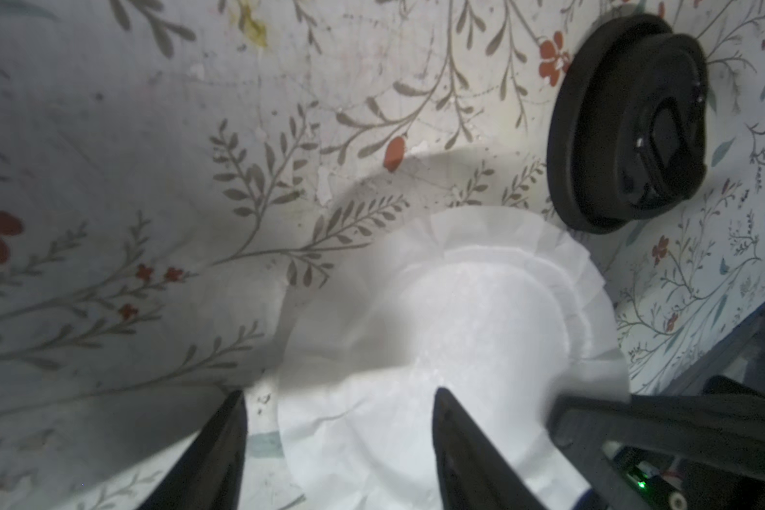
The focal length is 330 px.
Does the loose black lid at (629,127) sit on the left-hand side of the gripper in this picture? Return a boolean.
false
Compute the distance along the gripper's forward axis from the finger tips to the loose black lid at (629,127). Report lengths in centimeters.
6.4
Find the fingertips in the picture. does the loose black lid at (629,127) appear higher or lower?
higher
